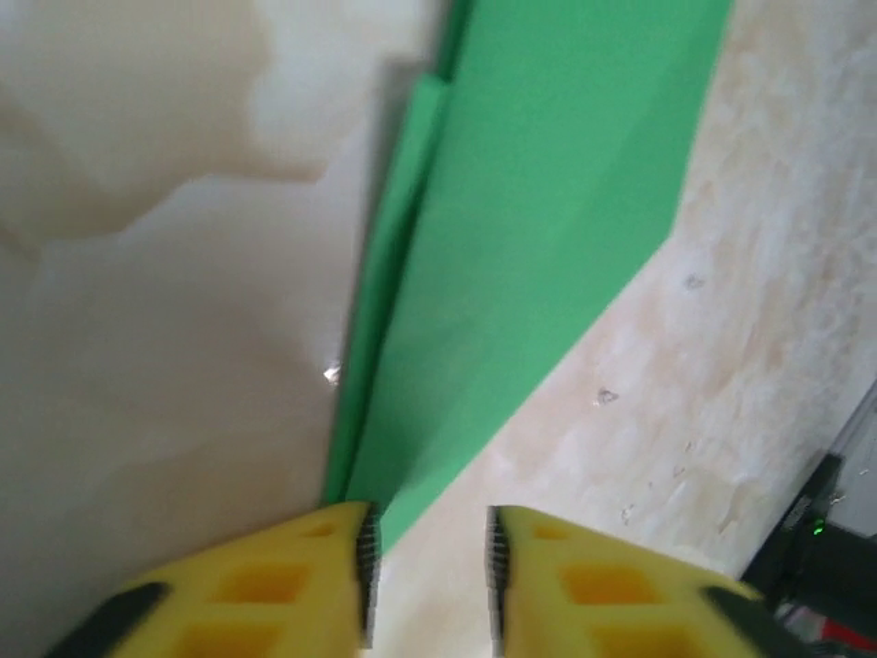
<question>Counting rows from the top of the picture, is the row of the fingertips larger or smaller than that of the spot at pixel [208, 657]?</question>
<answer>smaller</answer>
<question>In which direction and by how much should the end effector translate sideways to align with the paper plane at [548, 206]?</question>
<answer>right by 0.9 inches</answer>
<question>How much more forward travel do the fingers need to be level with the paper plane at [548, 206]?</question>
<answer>1.5 inches</answer>
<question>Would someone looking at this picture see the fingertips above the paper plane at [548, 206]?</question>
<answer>no</answer>
